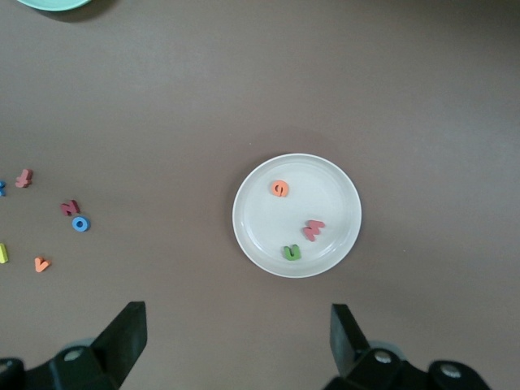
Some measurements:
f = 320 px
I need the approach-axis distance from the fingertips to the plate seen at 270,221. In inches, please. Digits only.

13

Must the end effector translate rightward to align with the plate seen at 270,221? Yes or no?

yes

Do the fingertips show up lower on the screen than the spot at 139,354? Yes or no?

no

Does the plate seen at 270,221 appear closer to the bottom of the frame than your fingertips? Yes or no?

no

